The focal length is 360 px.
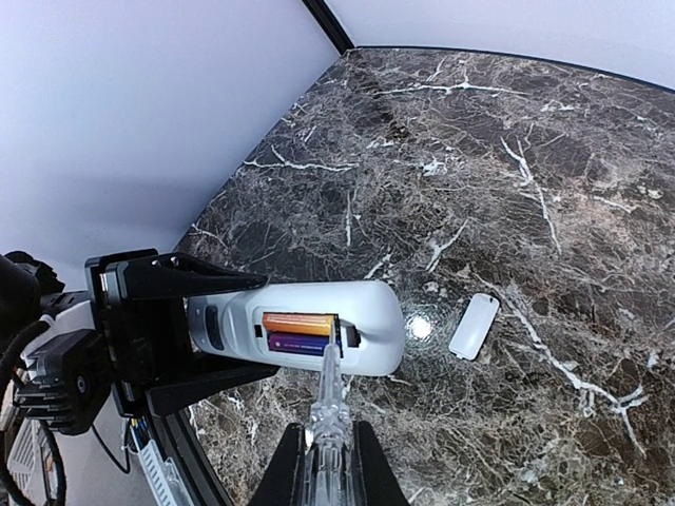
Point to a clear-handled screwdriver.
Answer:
(329, 395)

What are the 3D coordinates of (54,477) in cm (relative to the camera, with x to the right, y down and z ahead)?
(-63.1, 51.4, 55.7)

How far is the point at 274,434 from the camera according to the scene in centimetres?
35.8

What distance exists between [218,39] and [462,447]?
75.1 cm

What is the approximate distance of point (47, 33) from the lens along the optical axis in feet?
1.34

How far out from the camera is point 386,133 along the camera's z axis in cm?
50.3

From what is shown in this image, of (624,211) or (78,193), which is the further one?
(78,193)

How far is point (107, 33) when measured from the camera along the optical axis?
0.47 m

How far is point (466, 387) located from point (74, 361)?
0.943ft

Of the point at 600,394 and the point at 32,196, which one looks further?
the point at 32,196

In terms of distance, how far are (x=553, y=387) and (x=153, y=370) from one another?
0.967 ft

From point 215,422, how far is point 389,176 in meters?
0.39

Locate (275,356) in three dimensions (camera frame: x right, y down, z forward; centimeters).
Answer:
(-2.7, 5.4, 18.3)

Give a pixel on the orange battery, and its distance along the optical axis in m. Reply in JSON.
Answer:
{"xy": [297, 323], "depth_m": 0.172}

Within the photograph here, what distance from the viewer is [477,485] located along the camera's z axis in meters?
0.23

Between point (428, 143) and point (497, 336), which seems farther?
point (428, 143)

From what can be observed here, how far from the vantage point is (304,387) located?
371mm

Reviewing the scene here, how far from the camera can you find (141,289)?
0.17 m

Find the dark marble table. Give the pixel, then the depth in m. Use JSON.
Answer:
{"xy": [527, 158], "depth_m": 0.355}

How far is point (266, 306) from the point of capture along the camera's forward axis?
7.22 inches
